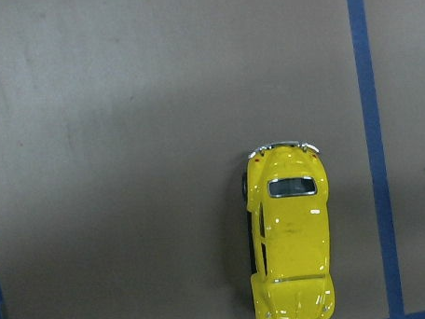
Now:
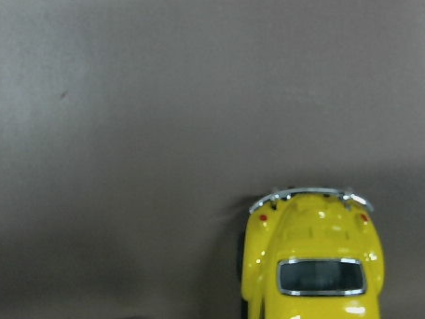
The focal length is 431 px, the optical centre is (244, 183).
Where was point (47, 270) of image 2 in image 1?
[126, 206]
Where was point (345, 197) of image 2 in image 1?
[302, 145]
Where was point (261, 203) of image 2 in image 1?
[254, 153]
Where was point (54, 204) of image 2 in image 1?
[129, 165]
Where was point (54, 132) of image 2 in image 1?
[127, 121]
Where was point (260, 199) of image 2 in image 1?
[253, 151]
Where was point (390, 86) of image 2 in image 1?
[324, 80]
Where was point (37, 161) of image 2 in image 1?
[118, 139]
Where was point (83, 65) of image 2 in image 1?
[142, 80]
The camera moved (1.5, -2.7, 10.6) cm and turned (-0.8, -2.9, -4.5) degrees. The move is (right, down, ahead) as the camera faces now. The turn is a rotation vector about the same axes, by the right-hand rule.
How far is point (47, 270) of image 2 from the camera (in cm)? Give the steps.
In image 1: (126, 206)
Lens distortion: small
Without the rotation = (126, 206) rotated by (0.8, 2.9, 4.5) degrees = (148, 191)
Shift in x = 148 - 47 = 101 px
Pixels from centre = 148 - 244 = -96 px
Depth = (focal length * move right - pixels from centre * move ahead) / shift = (431 * 1.5 - (-96) * 10.6) / 101 = (646.5 - (-1017.6)) / 101 = 1664.1 / 101 = 16.5 cm
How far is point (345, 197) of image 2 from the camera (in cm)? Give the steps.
In image 1: (302, 145)
Lens distortion: small
Without the rotation = (302, 145) rotated by (0.8, 2.9, 4.5) degrees = (328, 144)
Shift in y = 144 - 197 = -53 px
Pixels from centre = 144 - 183 = -39 px
Depth = (focal length * move down - pixels from centre * move ahead) / shift = (431 * (-2.7) - (-39) * 10.6) / (-53) = (-1163.7 - (-413.4)) / (-53) = -750.3 / (-53) = 14.2 cm
